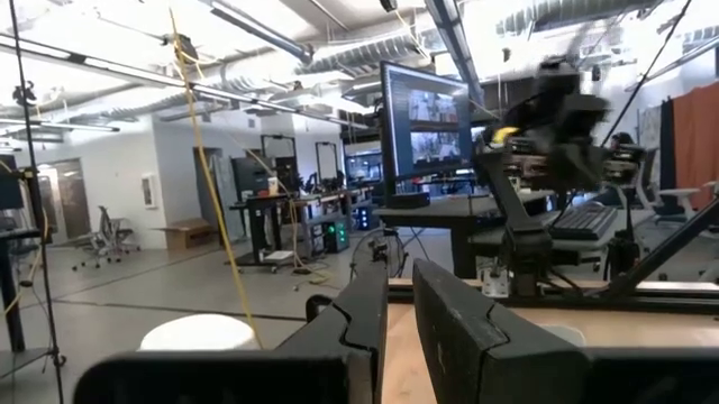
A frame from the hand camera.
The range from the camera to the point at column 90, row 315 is 3.47 meters.
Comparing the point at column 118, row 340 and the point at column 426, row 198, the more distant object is the point at column 118, row 340.
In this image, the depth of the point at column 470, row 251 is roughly 1.16 meters.
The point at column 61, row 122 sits 5.58 meters from the camera.
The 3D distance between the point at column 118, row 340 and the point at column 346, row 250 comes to 2.83 meters.
